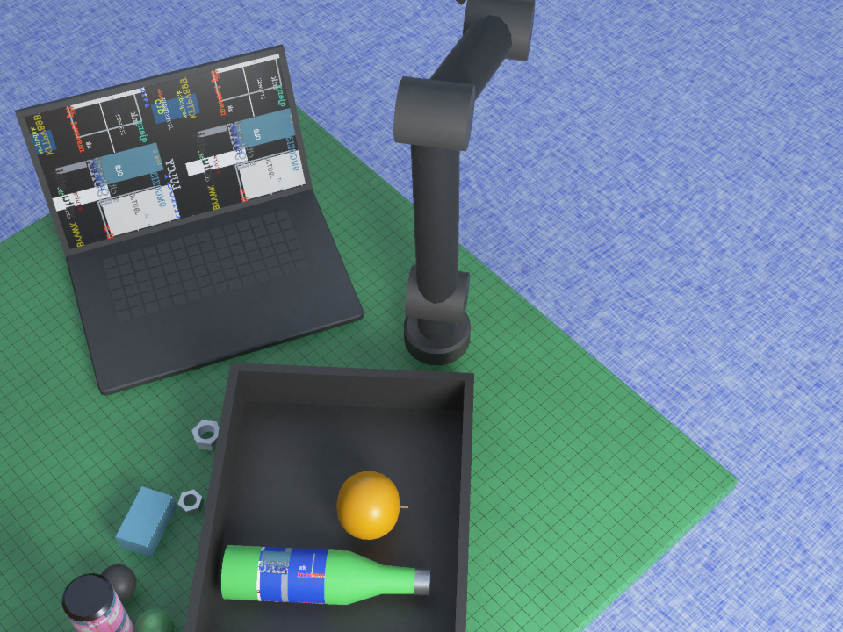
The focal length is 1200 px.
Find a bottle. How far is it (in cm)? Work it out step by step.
Pixel: (313, 576)
Opposite edges: (221, 571), (429, 581)
Size in the image = √((429 - 221)² + (581 - 571)²) = 208 px
True size ≈ 23.1 cm
Distance = focal length × true size / size in the image = 1200 × 23.1 / 208 = 133.3 cm
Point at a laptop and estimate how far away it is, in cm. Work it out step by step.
Pixel: (188, 218)
Opposite edges: (64, 252), (310, 178)
Size in the image = √((310 - 64)² + (252 - 178)²) = 257 px
True size ≈ 35.5 cm
Distance = focal length × true size / size in the image = 1200 × 35.5 / 257 = 165.8 cm
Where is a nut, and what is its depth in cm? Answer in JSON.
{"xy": [205, 428], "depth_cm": 150.4}
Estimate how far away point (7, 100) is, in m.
2.765
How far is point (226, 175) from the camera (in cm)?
167.5
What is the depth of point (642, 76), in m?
2.806
